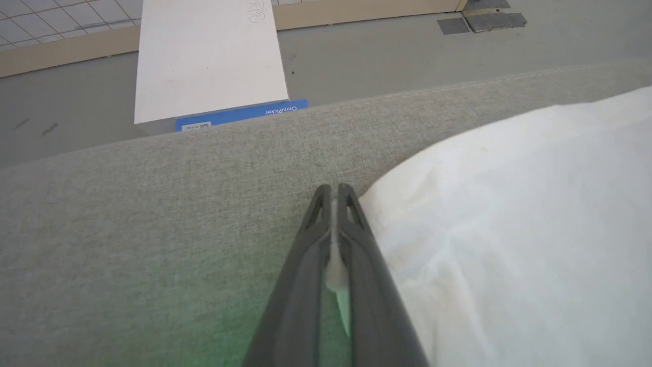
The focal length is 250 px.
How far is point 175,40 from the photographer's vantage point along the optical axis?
401 mm

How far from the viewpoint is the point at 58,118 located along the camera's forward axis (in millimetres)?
511

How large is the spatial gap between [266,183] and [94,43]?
683 millimetres

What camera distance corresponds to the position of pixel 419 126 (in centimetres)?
14.7

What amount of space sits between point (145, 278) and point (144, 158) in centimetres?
6.0

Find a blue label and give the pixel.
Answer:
(242, 115)

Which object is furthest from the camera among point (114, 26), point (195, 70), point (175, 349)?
point (114, 26)

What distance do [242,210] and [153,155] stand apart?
5.8 centimetres

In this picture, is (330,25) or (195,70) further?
(330,25)

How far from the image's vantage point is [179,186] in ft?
0.389

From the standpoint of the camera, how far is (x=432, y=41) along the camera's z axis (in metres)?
0.607

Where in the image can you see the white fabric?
(509,230)

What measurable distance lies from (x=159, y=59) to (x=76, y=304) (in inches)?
16.14

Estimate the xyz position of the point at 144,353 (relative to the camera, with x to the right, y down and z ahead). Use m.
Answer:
(-0.067, 0.067, 0.089)

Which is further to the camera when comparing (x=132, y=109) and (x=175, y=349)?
(x=132, y=109)

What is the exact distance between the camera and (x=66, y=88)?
53.2cm

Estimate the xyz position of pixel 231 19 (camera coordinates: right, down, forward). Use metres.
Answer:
(-0.157, -0.262, 0.416)

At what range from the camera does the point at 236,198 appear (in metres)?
0.117

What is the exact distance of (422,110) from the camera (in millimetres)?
155
